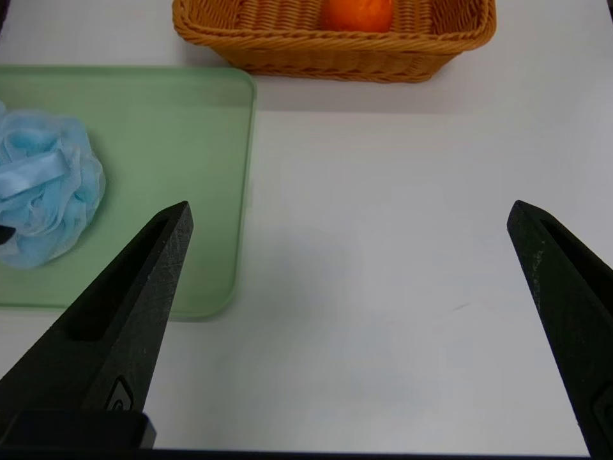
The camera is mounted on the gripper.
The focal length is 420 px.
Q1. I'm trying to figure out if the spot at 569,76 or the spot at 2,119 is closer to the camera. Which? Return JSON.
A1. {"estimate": "spot at 2,119"}

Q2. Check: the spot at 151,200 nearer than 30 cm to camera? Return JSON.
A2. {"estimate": false}

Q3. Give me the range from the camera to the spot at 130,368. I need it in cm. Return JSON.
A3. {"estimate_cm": 7.9}

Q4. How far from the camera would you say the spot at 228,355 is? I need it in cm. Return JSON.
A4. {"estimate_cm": 35.5}

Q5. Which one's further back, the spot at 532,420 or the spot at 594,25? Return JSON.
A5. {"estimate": "spot at 594,25"}

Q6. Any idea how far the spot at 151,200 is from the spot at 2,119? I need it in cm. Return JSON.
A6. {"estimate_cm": 13.3}

